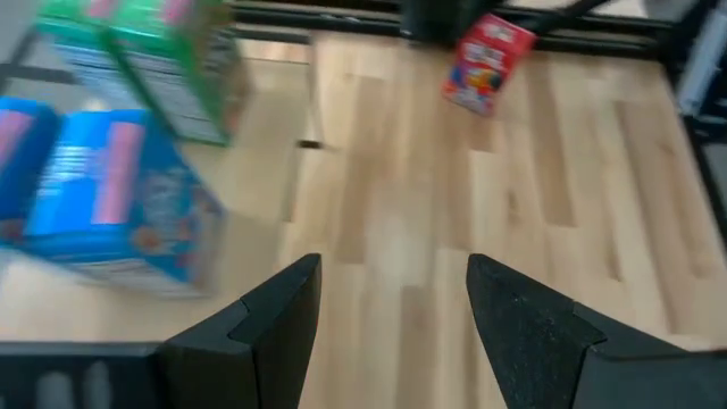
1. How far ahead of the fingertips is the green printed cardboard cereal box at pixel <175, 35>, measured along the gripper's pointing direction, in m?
That'd be 0.146 m.
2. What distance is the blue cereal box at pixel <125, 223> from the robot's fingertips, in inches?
5.3 in.
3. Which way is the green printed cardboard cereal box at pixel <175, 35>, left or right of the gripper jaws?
For the green printed cardboard cereal box at pixel <175, 35>, it's left.
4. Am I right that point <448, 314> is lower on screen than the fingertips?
Yes.
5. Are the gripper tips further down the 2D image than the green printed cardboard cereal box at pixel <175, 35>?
Yes.
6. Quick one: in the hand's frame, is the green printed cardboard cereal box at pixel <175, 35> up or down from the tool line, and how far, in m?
The up/down move of the end effector in its own frame that lines it up with the green printed cardboard cereal box at pixel <175, 35> is 0.078 m up.
